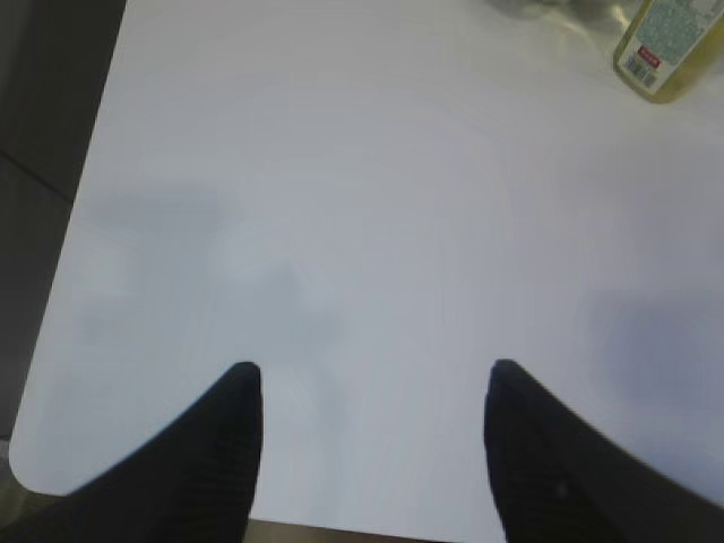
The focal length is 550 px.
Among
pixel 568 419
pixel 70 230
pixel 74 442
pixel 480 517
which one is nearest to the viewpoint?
pixel 568 419

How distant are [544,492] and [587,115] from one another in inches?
15.19

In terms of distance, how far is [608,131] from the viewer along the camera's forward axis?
0.41 m

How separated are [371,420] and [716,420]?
0.22 m

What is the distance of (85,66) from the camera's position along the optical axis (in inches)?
34.75

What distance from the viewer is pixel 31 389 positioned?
395mm

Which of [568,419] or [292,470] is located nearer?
[568,419]

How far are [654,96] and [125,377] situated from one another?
430 mm

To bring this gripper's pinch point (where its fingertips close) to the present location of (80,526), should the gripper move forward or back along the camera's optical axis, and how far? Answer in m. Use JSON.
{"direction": "back", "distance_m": 0.056}

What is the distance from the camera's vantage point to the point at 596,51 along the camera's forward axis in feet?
1.42

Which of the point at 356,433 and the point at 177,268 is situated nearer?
the point at 356,433

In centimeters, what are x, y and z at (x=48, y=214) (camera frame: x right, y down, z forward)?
(-48.0, -5.9, 85.8)

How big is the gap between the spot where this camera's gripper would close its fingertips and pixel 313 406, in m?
0.27

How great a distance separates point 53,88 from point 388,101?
0.64 metres

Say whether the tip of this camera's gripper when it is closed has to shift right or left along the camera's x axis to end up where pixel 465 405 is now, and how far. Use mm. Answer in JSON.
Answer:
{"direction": "right", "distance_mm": 66}

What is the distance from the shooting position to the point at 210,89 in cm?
44.9

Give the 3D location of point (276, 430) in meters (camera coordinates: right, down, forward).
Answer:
(-0.057, 0.118, 0.373)

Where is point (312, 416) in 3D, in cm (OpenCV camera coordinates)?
(-3.3, 11.0, 37.4)

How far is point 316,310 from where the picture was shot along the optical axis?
1.290 feet

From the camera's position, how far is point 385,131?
42.7 centimetres

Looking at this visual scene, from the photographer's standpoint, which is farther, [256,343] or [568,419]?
[256,343]

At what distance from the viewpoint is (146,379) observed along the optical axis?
1.275 ft

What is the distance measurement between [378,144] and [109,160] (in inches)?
8.31

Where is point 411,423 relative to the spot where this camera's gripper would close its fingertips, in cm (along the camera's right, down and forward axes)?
(3.0, 8.0, 24.7)

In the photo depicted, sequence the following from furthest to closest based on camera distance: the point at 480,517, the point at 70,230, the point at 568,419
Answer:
the point at 70,230
the point at 480,517
the point at 568,419

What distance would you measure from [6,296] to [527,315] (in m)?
0.72

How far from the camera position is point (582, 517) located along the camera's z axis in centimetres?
7.1
